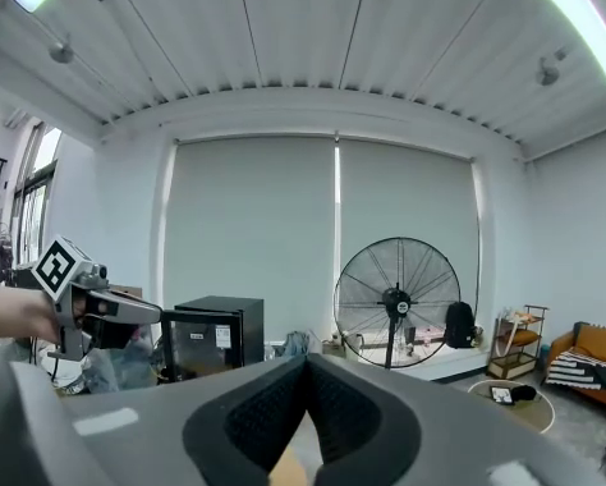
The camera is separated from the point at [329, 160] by 1.84 m.
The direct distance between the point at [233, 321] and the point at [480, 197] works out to 2.76 m.
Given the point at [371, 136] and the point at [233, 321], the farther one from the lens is the point at [371, 136].
